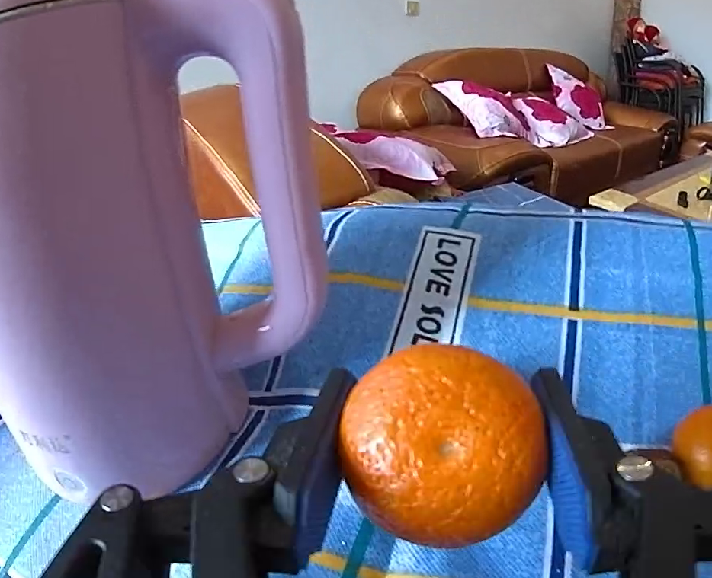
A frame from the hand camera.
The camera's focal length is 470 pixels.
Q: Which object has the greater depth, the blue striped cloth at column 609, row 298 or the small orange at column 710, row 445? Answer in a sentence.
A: The blue striped cloth is further.
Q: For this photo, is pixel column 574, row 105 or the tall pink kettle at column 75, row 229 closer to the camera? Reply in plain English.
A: The tall pink kettle at column 75, row 229, by the look of it.
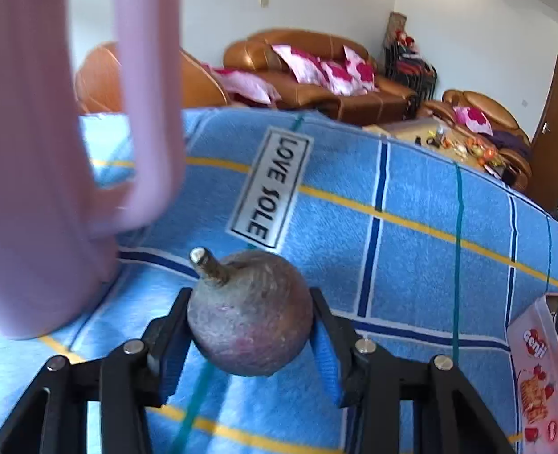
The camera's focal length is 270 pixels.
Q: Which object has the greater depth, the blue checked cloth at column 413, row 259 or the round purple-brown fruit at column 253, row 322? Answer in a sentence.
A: The blue checked cloth is further.
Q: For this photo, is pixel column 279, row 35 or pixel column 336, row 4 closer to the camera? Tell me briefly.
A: Pixel column 279, row 35, by the look of it.
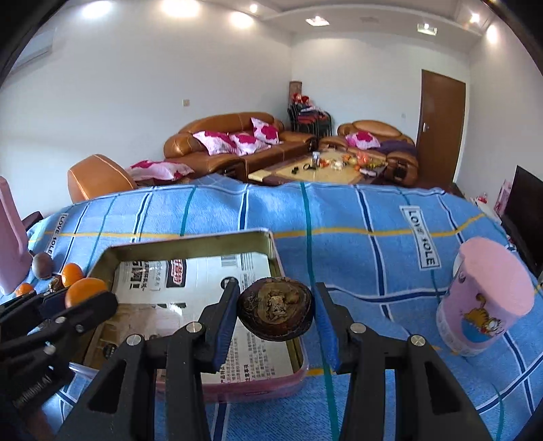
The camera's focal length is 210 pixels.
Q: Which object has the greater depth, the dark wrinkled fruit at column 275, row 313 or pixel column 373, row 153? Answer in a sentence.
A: Pixel column 373, row 153 is further.
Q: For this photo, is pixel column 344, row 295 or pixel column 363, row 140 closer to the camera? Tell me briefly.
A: Pixel column 344, row 295, by the look of it.
